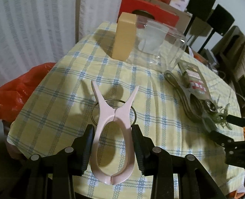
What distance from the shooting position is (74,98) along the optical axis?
0.129m

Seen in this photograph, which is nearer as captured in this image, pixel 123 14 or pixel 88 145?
pixel 88 145

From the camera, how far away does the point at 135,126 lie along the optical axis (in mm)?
107

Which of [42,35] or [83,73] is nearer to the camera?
[83,73]

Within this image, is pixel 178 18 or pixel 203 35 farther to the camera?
pixel 203 35

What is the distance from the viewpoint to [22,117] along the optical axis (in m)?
0.093

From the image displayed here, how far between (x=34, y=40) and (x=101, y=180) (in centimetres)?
39.5

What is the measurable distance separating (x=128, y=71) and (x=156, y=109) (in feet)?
0.239

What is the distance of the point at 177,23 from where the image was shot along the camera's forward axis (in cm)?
48.7

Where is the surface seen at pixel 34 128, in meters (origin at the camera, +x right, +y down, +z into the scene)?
(-0.091, 0.031, 0.095)

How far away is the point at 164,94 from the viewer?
0.192 meters

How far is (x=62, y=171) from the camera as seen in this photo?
51mm

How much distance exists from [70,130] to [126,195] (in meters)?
0.095

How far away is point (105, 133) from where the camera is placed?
0.406 ft

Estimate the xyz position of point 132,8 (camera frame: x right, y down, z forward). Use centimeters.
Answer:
(6.0, -42.3, 42.6)

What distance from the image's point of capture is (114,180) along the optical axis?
0.265 ft

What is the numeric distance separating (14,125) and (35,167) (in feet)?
0.244
